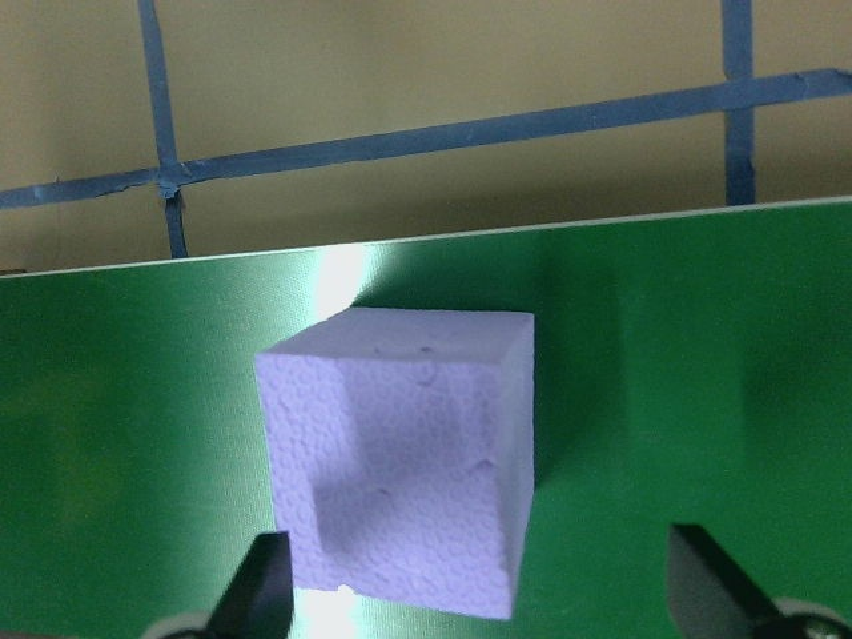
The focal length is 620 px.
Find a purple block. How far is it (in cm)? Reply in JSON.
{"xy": [408, 453], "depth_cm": 14.5}
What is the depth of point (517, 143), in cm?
24.1
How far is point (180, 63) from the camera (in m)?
0.272
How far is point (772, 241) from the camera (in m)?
0.162
